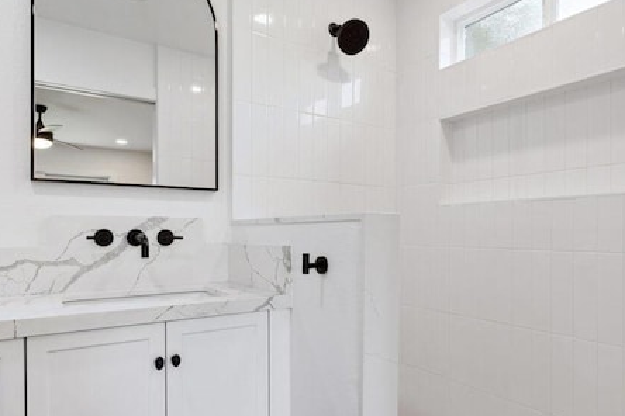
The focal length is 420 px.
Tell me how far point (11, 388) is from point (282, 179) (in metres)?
1.32

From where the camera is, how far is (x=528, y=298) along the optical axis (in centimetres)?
172

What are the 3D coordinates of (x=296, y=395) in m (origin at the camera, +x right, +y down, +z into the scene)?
(-0.06, 0.66, 1.44)

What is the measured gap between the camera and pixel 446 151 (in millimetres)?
2198

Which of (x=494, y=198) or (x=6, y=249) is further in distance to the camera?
(x=494, y=198)

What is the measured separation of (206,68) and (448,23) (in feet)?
4.15

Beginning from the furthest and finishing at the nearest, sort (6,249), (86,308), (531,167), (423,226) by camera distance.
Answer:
(423,226) > (531,167) > (6,249) > (86,308)

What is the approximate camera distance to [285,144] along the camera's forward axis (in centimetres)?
209

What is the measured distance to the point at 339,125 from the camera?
2288 millimetres

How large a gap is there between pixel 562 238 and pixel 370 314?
3.13 feet

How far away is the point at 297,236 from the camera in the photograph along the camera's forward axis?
4.75 feet

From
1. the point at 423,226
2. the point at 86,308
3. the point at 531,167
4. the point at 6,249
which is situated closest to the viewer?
the point at 86,308

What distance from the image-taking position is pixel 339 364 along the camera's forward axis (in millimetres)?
1240

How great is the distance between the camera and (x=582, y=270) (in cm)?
156

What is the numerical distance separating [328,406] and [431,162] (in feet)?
4.61

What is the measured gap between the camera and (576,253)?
1.57m

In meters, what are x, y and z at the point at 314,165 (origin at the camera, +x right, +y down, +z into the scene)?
(0.01, -0.21, 2.18)

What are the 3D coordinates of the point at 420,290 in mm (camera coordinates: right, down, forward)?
(577, 442, 2218)

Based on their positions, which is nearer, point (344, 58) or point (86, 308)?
point (86, 308)

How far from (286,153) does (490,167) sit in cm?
98

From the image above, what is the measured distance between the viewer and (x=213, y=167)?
6.24 ft

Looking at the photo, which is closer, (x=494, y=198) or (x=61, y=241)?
(x=61, y=241)

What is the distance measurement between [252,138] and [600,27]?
1.44 meters
